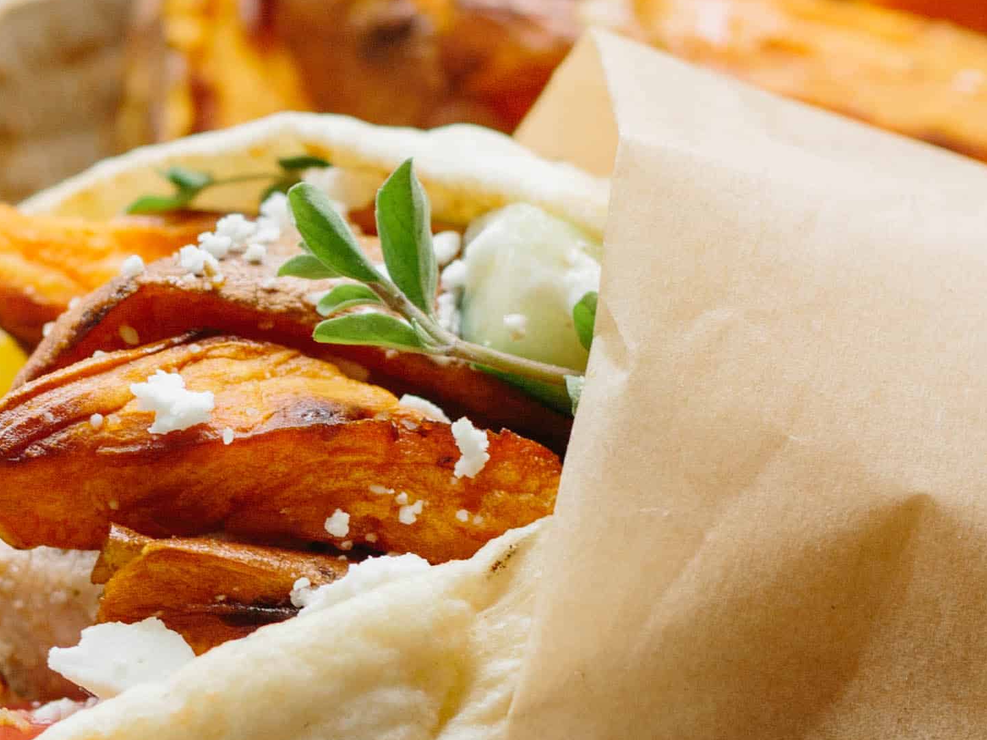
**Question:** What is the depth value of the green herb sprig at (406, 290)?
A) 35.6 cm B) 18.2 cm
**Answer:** A

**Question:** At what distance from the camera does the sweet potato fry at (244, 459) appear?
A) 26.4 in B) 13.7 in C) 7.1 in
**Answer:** B

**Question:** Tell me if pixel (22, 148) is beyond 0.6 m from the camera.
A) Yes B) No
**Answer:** B

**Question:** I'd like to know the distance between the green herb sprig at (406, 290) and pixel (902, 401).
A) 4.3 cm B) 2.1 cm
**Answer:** A

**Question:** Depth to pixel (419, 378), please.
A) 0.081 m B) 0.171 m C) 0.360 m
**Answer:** C

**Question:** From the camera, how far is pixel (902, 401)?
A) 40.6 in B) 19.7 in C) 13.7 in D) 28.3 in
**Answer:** C

